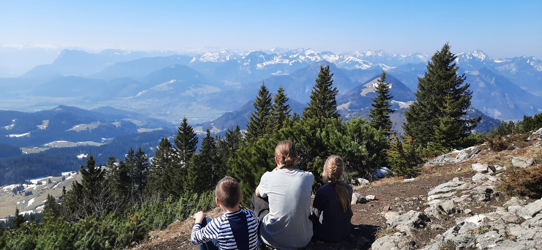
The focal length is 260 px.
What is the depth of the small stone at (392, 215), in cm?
514.1
